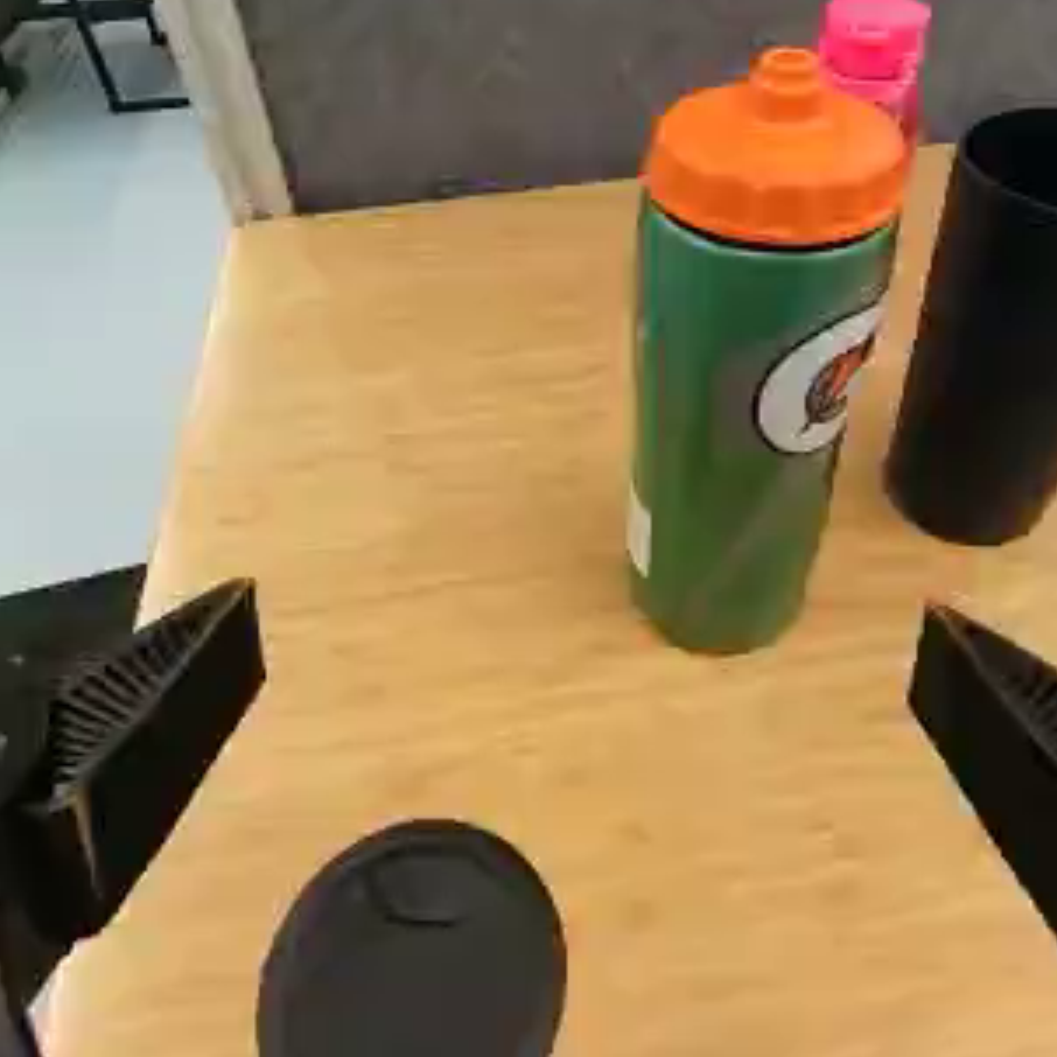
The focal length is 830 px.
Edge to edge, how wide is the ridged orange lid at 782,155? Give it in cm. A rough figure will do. About 7 cm, judging by the image.
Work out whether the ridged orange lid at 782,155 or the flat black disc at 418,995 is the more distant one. My answer is the flat black disc.
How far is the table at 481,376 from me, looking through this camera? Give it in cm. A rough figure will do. 47 cm.
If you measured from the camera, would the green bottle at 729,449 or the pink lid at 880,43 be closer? The green bottle.
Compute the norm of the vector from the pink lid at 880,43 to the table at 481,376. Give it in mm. Just about 259 mm.
